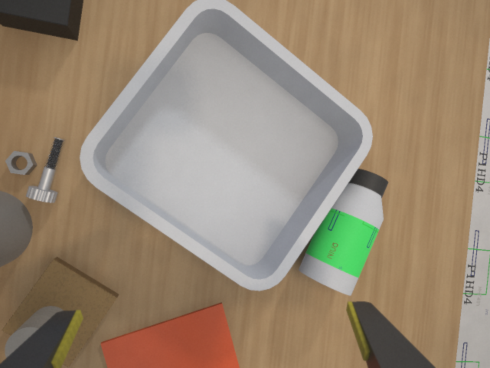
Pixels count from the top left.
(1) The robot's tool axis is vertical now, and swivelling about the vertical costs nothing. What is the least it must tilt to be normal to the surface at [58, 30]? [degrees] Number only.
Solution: 90
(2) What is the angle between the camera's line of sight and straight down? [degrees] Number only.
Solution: 11
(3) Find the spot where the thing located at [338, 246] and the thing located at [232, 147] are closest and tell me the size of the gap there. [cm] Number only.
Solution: 0.5
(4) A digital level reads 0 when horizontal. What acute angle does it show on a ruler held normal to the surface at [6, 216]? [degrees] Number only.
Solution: 0
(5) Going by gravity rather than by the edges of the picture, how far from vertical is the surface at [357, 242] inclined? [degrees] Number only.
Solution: 89
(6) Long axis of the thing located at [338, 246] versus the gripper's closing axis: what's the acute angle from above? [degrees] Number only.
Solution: 63
